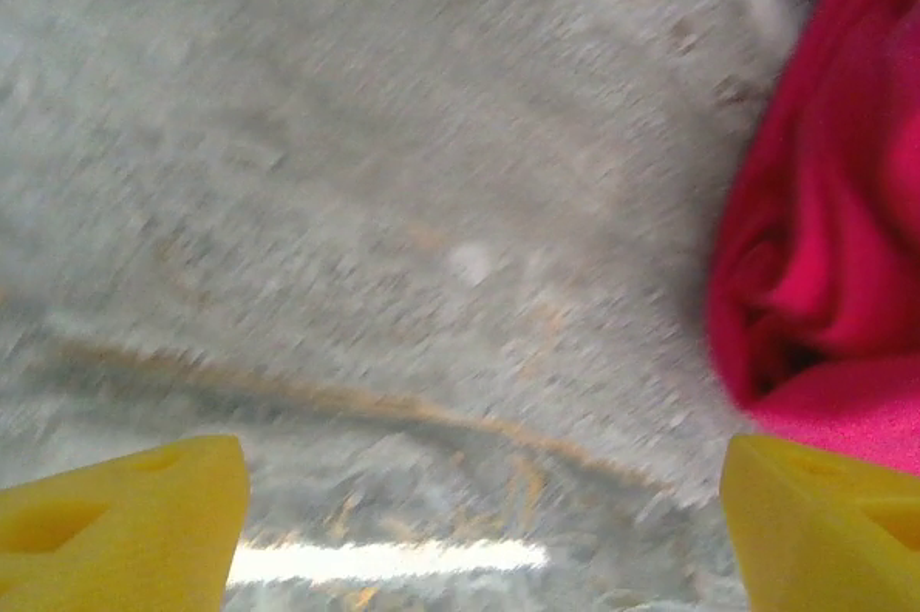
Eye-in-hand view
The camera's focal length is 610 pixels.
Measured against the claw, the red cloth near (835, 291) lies right.
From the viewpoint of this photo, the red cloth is 14.4 cm away.
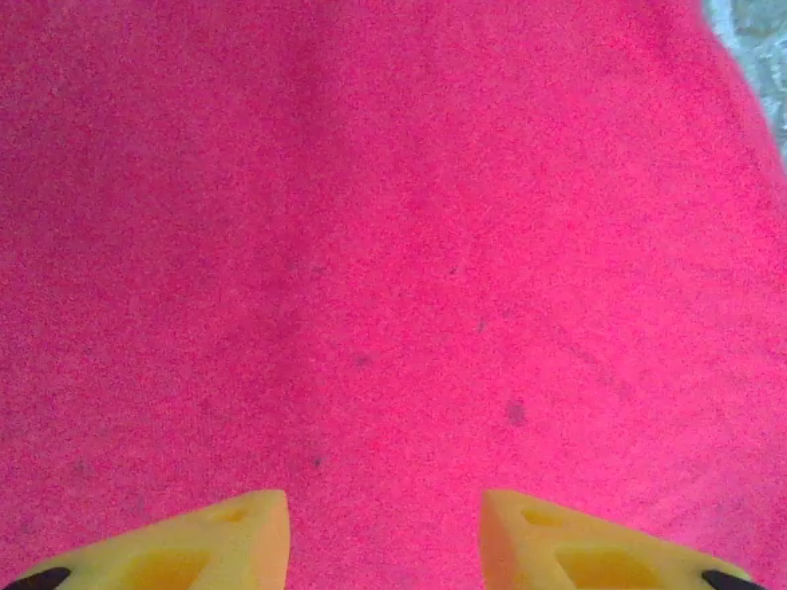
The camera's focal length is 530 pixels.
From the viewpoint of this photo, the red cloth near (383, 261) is 16.2 cm away.
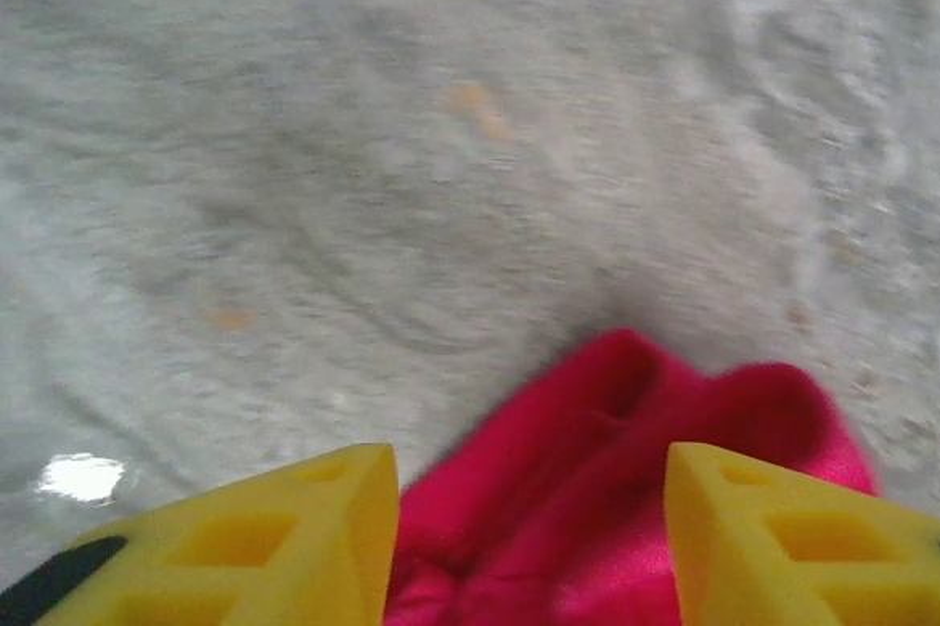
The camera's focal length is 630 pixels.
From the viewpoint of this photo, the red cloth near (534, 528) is 13.0 cm away.
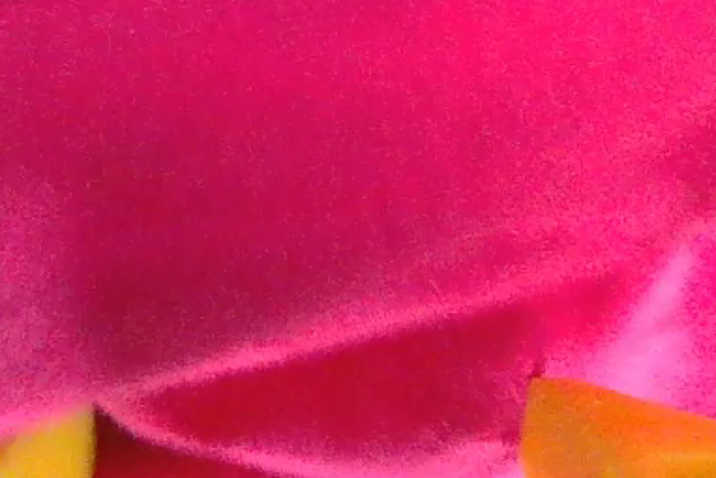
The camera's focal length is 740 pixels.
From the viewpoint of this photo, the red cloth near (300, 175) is 7.2 cm away.
